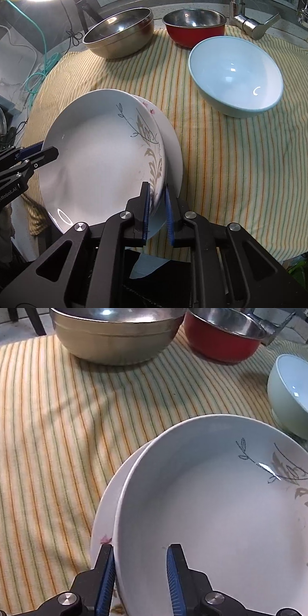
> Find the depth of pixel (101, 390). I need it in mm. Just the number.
228
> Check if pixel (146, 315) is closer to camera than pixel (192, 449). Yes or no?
No
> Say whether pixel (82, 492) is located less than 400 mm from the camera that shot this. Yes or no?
Yes
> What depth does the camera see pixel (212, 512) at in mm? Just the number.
163
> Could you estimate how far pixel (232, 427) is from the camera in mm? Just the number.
169
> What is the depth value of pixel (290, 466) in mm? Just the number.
176
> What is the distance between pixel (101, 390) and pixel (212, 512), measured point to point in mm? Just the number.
151
